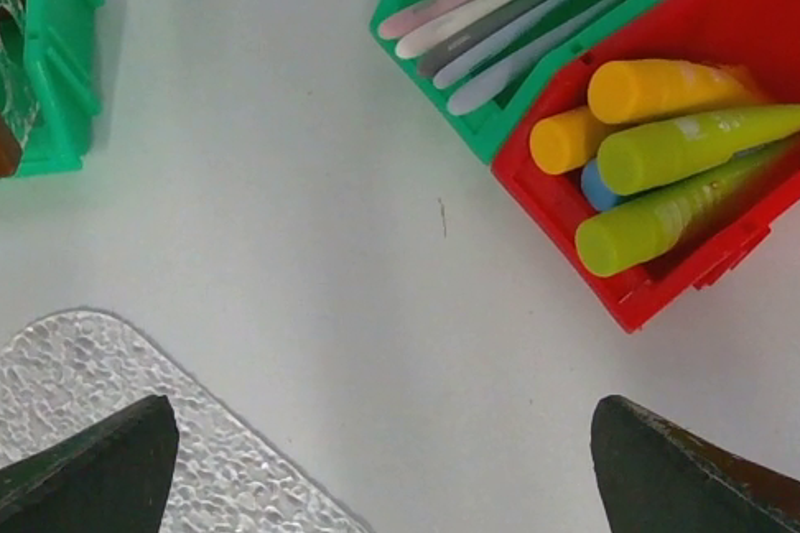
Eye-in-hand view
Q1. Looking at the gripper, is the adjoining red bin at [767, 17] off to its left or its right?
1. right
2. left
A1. 1

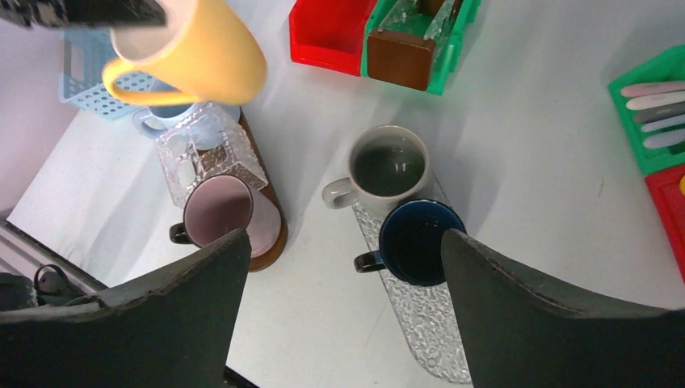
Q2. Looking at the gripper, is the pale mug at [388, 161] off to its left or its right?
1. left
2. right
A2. 2

